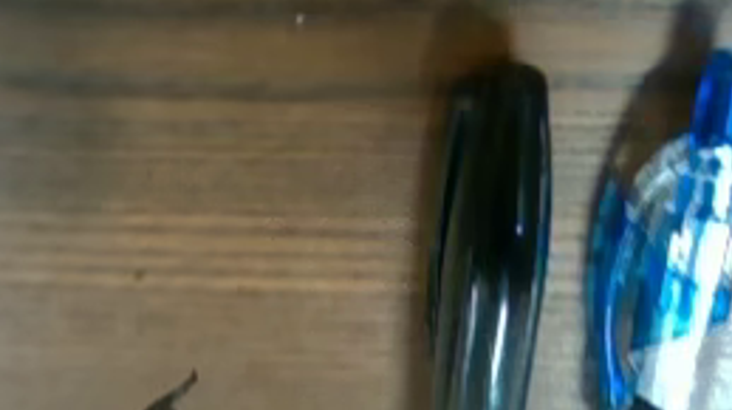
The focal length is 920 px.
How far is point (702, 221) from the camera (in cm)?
11.1
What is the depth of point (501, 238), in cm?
10.9
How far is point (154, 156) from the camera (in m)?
0.119
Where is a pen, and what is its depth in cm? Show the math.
Location: (490, 250)
Opposite edges: (430, 342), (531, 353)
Size in pixels = sqrt((531 - 430)^2 + (353 - 342)^2) = 102 px
Actual size ≈ 1.3 cm
Distance = focal length * actual size / size in pixels = 920 * 1.3 / 102 = 11.7 cm
